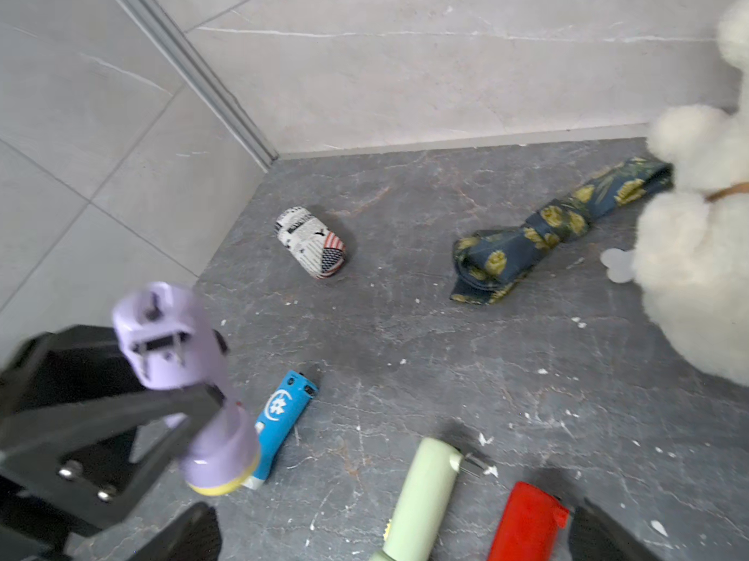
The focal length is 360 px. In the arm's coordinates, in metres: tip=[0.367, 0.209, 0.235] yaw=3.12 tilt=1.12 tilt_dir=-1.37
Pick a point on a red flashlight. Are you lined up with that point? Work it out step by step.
Red flashlight: at (535, 517)
Where the gripper would land if it went straight down: (521, 556)
Offset right in the image ~ 0.013 m
Offset up in the image ~ 0.020 m
Image right, in the arm's axes = (cos(yaw), sin(yaw)) = (cos(3.12), sin(3.12)) = (-1.000, 0.022)
Image up, in the arm's axes = (-sin(yaw), cos(yaw)) = (-0.022, -1.000)
Move = offset right * image right + offset up * image up = 0.013 * (-1.000, 0.022) + 0.020 * (-0.022, -1.000) = (-0.013, -0.020) m
Goal = tip + move = (0.367, 0.209) + (-0.013, -0.020) = (0.354, 0.189) m
Distance to move = sqrt((-0.013)**2 + (-0.020)**2) = 0.024 m
Lined up (within 0.02 m)? 0.024 >= 0.02, so no
